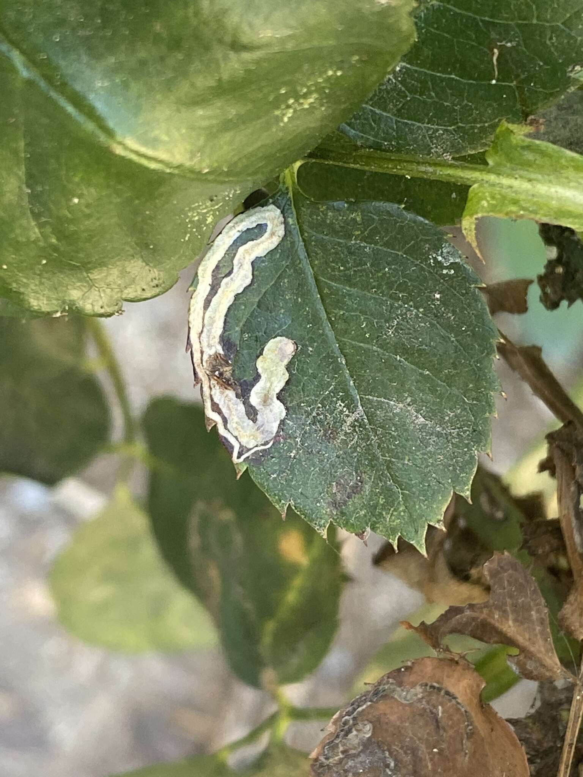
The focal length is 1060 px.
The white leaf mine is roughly 9 mm across.
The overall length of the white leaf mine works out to 22 mm.
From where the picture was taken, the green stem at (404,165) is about 94 mm away.
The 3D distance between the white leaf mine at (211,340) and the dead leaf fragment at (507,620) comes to 37 mm.
